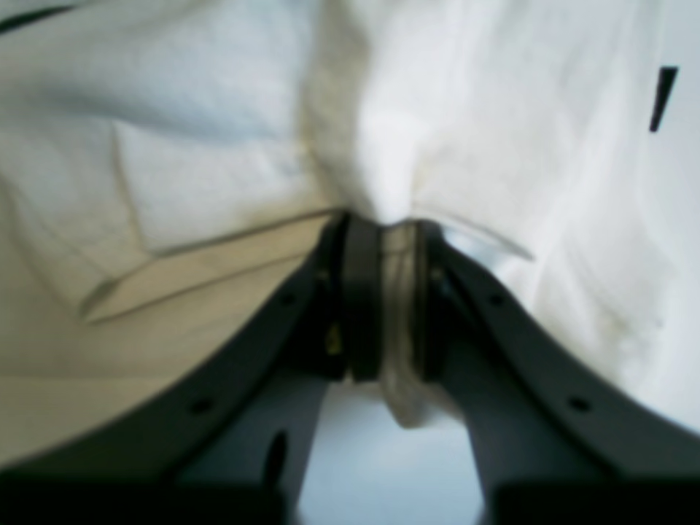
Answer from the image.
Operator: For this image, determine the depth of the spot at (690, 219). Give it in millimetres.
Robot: 142
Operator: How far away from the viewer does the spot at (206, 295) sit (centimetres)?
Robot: 13.2
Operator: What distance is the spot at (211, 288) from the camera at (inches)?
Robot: 5.2
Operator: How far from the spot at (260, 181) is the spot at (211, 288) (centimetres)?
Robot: 3.7
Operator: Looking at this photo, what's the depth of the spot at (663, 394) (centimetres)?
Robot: 14.8
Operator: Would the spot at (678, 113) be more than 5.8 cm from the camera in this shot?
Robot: yes
